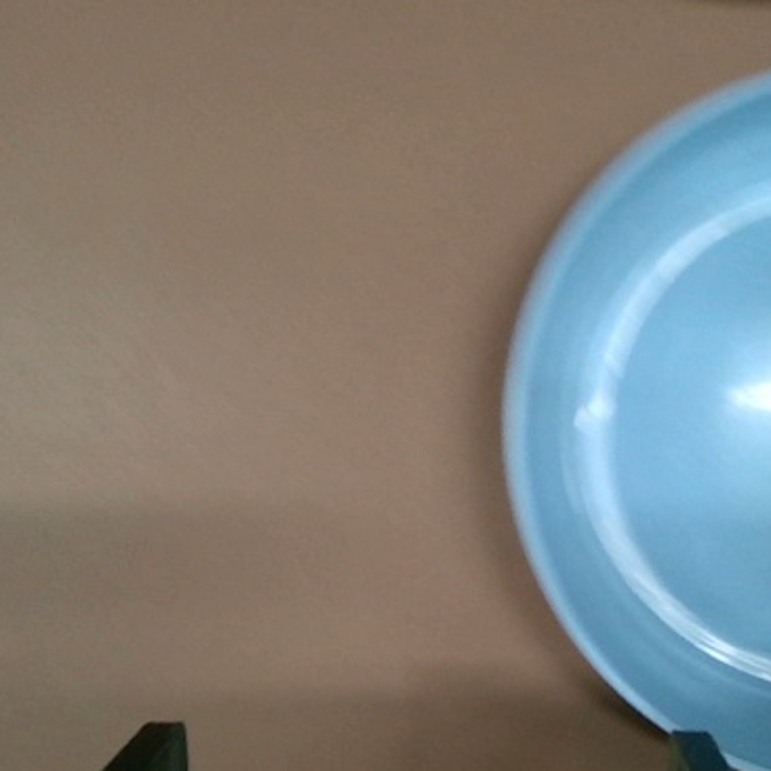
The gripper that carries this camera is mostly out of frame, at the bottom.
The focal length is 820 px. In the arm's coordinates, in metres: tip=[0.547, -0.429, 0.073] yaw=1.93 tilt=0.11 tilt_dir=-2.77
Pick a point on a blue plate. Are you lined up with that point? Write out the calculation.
Blue plate: at (748, 281)
Going straight down, the gripper lands at: (446, 678)
Gap right in the picture ~ 0.090 m
Gap up in the picture ~ 0.114 m
Picture right, in the arm's axes = (cos(yaw), sin(yaw)) = (cos(1.93), sin(1.93)) = (-0.352, 0.936)
Picture up, in the arm's axes = (-sin(yaw), cos(yaw)) = (-0.936, -0.352)
Move = gap right * picture right + gap up * picture up = 0.090 * (-0.352, 0.936) + 0.114 * (-0.936, -0.352) = (-0.138, 0.044) m
New position = tip + move = (0.547, -0.429) + (-0.138, 0.044) = (0.409, -0.385) m
Distance to move = sqrt((-0.138)**2 + 0.044**2) = 0.145 m
Lined up (within 0.02 m)? 0.145 >= 0.02, so no
